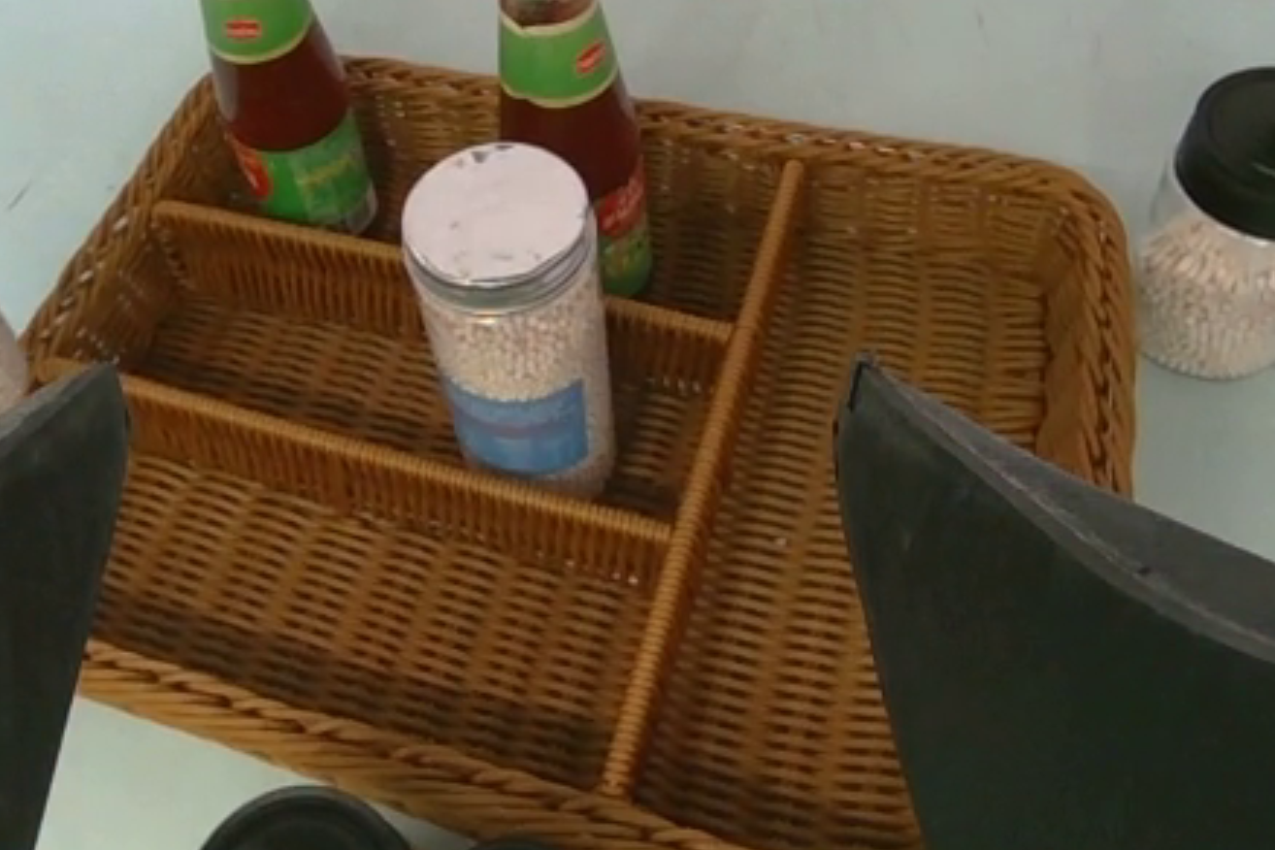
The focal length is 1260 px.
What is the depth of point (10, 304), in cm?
59.5
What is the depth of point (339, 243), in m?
0.508
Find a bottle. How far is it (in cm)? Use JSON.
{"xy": [283, 114], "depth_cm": 49.1}
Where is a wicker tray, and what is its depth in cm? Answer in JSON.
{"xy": [557, 668], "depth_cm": 44.2}
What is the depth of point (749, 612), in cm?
44.4
